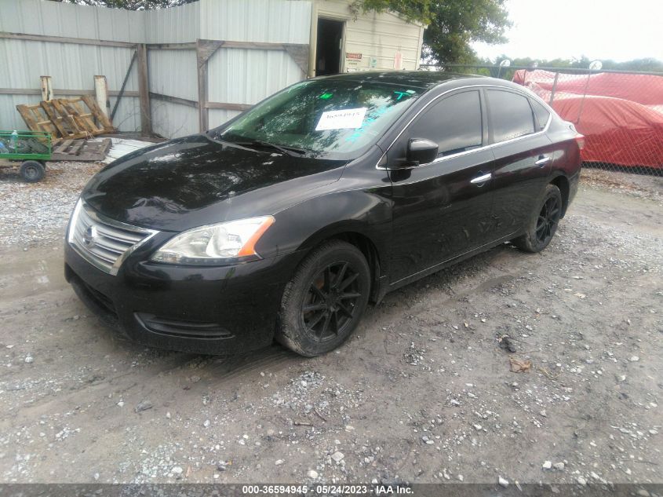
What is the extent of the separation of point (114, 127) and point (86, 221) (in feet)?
29.4

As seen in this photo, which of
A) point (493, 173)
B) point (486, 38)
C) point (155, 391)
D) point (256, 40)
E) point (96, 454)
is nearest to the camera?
point (96, 454)

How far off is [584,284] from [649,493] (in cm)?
259

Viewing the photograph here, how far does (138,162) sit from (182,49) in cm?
692

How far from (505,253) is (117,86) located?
933cm

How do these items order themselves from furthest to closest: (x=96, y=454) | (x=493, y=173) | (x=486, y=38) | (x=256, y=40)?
(x=486, y=38), (x=256, y=40), (x=493, y=173), (x=96, y=454)

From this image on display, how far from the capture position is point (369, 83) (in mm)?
3891

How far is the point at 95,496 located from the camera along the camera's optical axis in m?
2.10

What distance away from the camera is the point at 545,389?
3062 mm

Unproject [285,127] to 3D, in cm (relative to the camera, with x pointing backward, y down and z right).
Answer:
(-377, -91, -35)

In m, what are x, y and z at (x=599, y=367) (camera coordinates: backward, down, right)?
(-3.33, 0.79, 1.78)

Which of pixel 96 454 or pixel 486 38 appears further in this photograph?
pixel 486 38

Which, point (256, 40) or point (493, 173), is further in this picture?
point (256, 40)

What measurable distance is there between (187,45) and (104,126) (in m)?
2.75

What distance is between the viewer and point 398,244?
339 centimetres

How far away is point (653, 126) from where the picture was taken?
31.4ft

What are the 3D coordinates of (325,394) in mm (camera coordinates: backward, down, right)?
(-2861, 833, -36)

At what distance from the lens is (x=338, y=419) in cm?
267

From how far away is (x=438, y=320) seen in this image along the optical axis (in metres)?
3.80

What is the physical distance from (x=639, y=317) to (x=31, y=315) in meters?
4.58

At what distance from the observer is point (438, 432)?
2.63 metres

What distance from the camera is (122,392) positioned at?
108 inches

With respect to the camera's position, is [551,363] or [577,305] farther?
[577,305]
